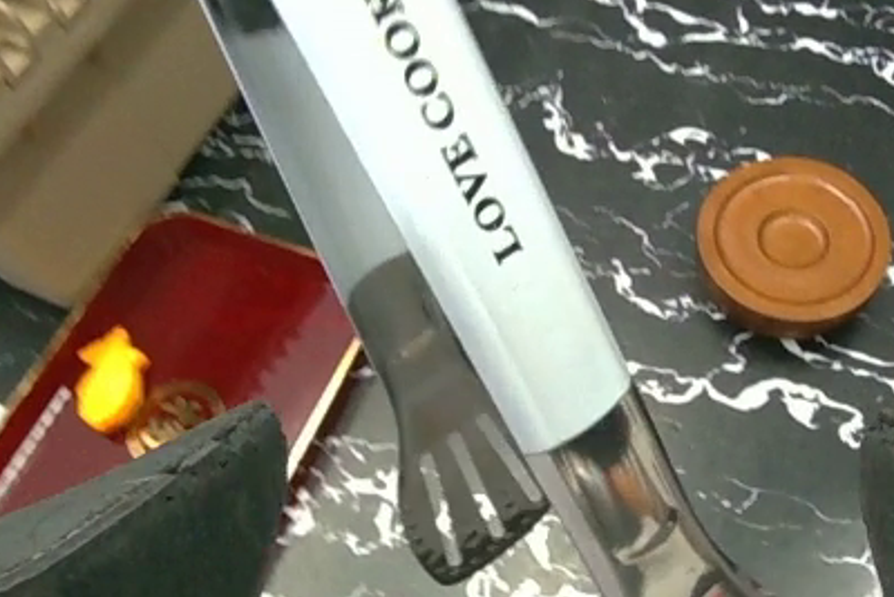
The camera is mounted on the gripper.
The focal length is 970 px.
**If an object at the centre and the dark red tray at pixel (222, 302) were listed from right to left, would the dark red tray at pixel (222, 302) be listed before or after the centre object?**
after

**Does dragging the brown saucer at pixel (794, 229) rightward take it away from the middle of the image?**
yes

